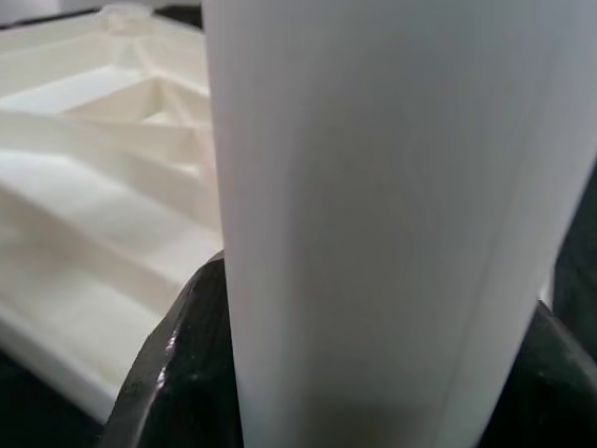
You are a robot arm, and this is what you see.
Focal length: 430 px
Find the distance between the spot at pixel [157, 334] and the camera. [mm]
That's 63 millimeters.
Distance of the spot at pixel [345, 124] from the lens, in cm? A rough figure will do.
It's about 5 centimeters away.
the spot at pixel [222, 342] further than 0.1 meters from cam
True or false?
False
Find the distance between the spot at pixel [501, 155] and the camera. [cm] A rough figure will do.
That's 5 centimeters.
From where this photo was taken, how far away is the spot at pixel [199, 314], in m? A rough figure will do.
It's about 0.06 meters away.
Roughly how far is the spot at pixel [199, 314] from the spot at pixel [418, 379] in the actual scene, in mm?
My estimate is 31 millimeters.
